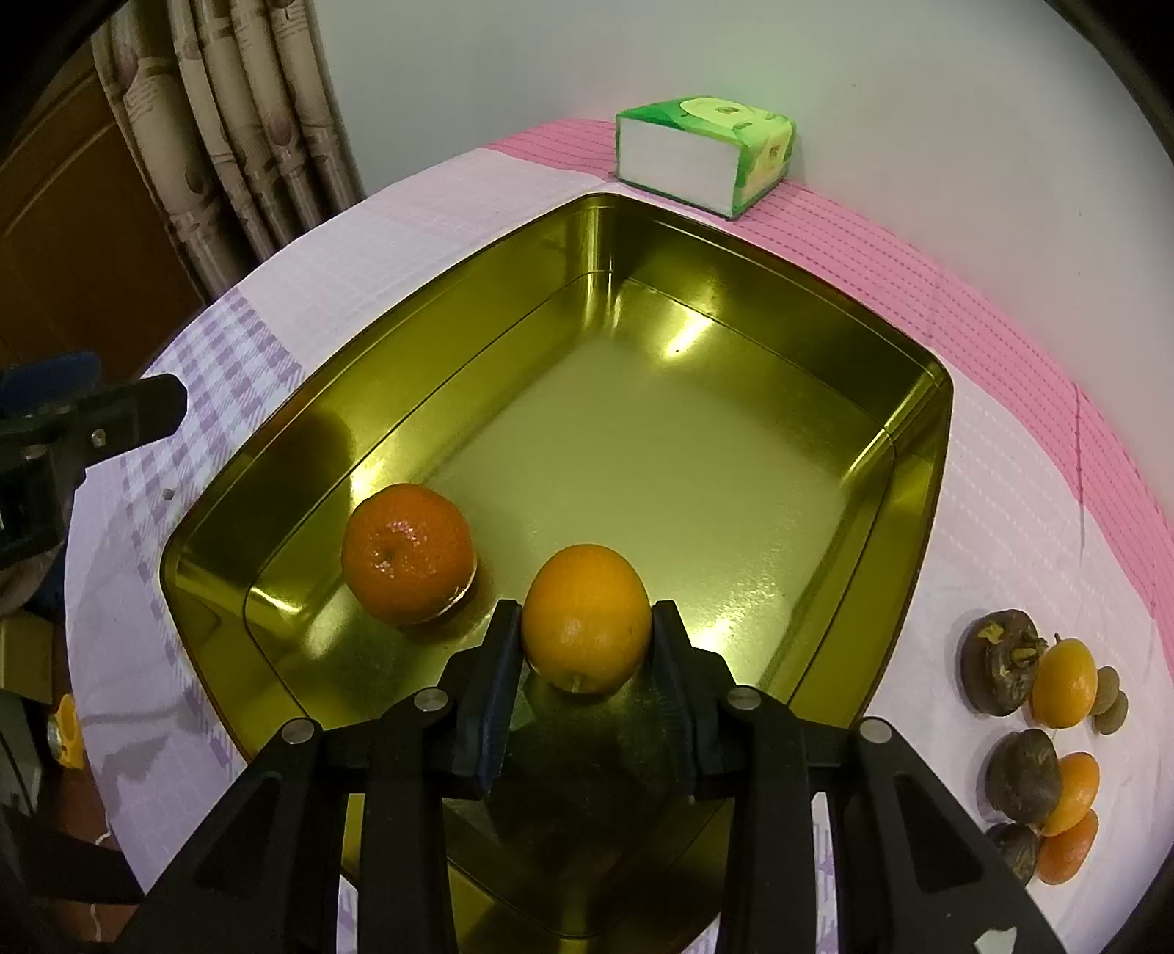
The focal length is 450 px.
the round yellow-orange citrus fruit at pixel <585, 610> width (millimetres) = 32
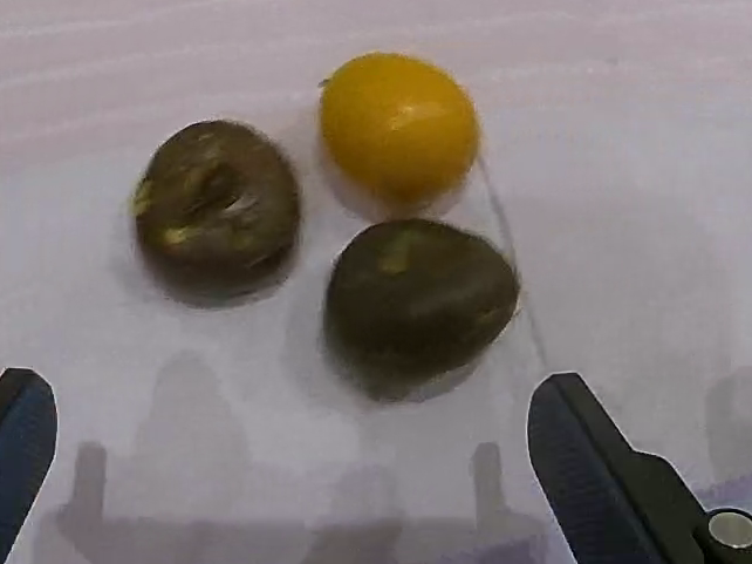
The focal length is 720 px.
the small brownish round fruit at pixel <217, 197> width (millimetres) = 39
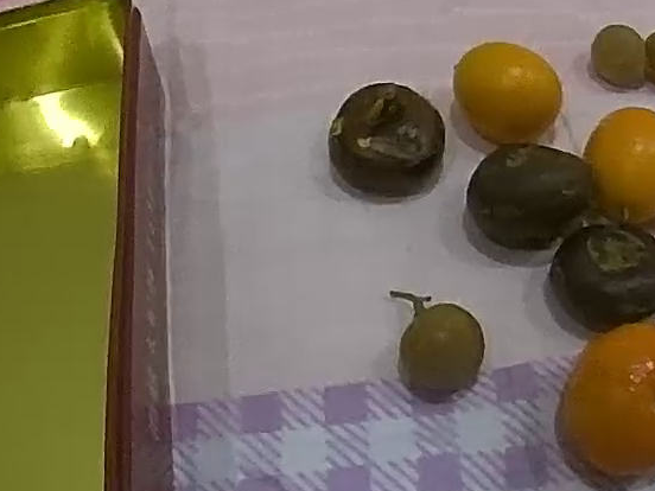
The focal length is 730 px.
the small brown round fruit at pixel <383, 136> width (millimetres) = 40
